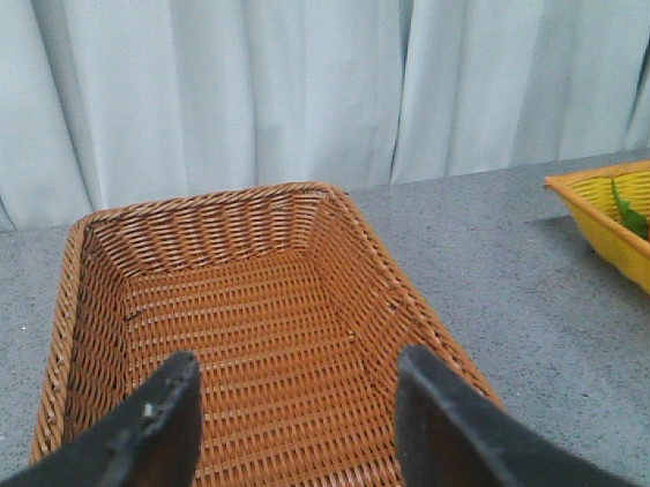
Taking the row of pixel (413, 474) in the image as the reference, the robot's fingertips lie above it.
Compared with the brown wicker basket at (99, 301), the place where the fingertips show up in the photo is lower.
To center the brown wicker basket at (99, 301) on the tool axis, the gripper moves 15 cm left and 12 cm down.
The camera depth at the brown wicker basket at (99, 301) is 44 cm.
